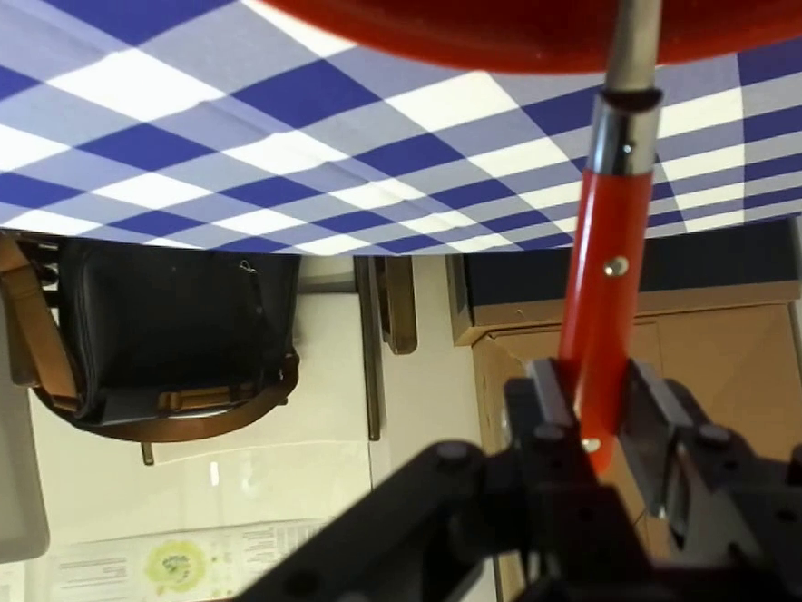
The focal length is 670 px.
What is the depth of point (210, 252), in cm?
105.3
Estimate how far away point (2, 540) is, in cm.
116.0
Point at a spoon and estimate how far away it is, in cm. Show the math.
Pixel: (608, 240)
Edges: (576, 229), (643, 239)
Apparent span = sqrt((643 - 576)^2 + (239 - 229)^2) = 68 px
Actual span: about 1.4 cm
Depth = focal length * actual span / apparent span = 670 * 1.4 / 68 = 13.8 cm
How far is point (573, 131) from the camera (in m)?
0.329
